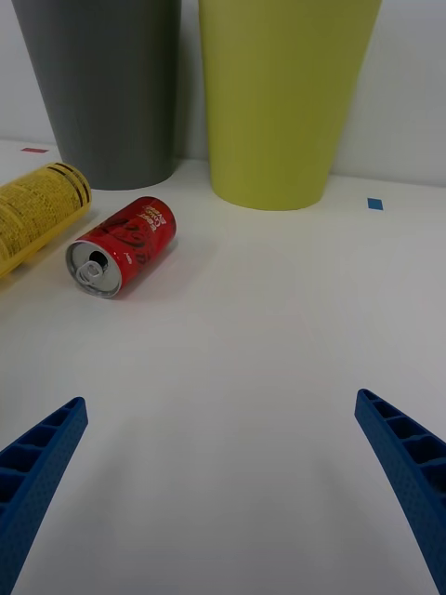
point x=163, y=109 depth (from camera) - 48 centimeters
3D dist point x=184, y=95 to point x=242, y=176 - 21 centimeters
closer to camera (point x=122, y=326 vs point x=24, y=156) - point x=122, y=326
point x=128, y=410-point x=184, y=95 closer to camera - point x=128, y=410
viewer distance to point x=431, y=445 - 12 centimeters
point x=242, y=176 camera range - 45 centimeters
